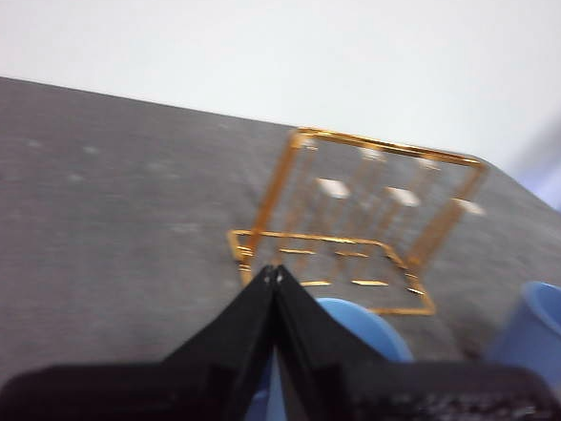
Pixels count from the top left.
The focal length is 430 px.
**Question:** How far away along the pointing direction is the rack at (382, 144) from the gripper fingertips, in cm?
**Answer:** 28.3 centimeters

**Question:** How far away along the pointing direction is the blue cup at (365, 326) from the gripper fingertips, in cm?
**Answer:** 13.4 centimeters

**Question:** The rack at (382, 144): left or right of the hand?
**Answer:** right

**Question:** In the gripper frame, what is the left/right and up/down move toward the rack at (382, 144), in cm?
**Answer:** 10.2 centimeters to the right; 2.9 centimeters down

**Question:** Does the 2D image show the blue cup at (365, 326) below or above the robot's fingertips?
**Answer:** below

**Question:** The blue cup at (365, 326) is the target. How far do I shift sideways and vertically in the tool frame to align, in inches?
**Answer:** 2.5 inches to the right; 4.7 inches down

